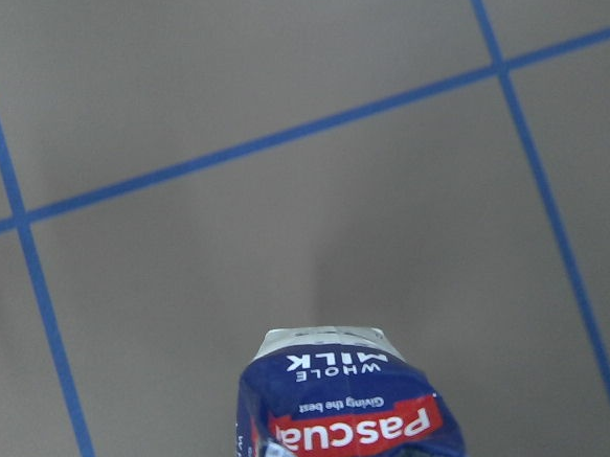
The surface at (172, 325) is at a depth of 37.6cm.
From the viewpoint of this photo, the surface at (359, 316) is 38.3cm away.
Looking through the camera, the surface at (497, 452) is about 37.9cm away.
